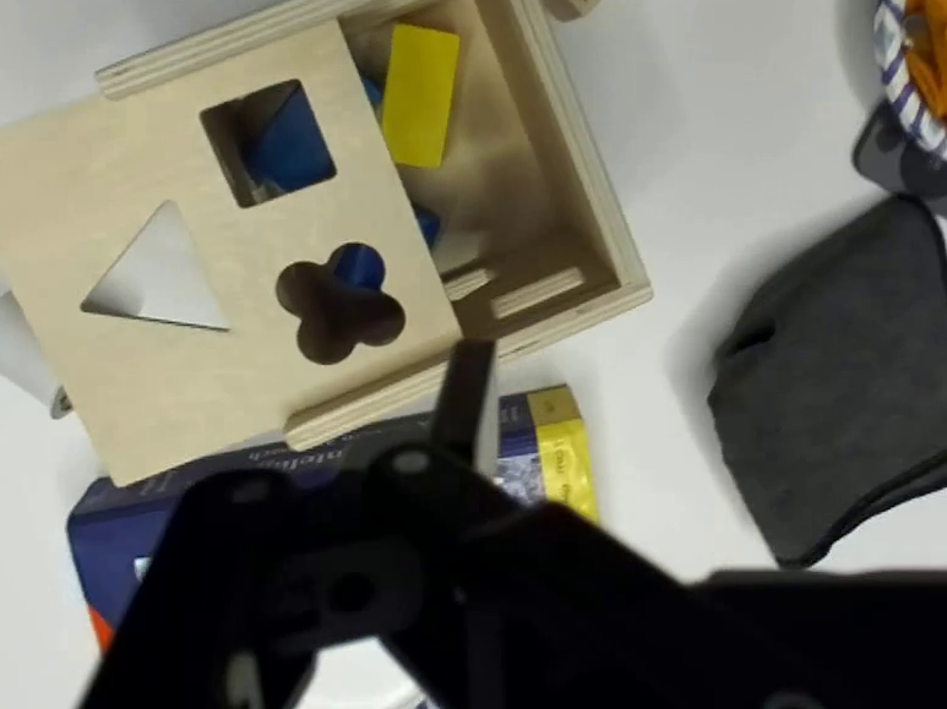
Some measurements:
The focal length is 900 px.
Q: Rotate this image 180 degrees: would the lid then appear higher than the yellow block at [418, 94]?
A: yes
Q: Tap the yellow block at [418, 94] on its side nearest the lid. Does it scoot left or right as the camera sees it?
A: right
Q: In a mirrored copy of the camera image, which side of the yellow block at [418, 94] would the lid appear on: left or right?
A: right
